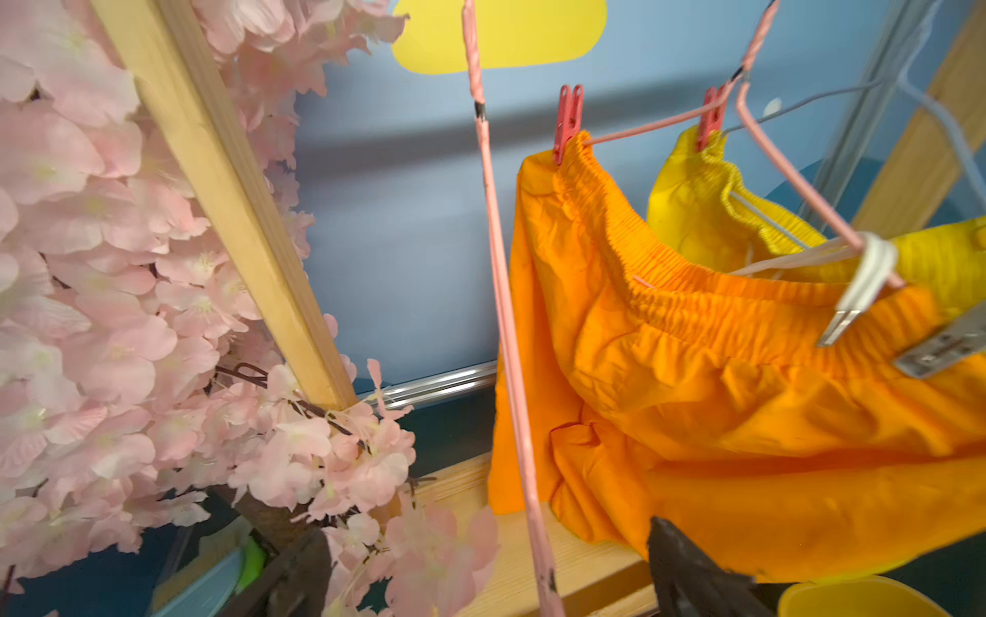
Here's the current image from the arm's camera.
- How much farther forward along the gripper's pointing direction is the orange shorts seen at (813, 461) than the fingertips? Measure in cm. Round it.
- 10 cm
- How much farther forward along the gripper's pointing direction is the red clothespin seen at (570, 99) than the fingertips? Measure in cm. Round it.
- 28 cm
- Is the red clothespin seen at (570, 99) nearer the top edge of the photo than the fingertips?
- yes
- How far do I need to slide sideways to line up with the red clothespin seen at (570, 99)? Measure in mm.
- 70 mm right
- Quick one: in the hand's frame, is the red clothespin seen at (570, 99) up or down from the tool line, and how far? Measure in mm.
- 122 mm up
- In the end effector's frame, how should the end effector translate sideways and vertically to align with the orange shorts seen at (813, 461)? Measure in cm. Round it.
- 21 cm right, 8 cm down
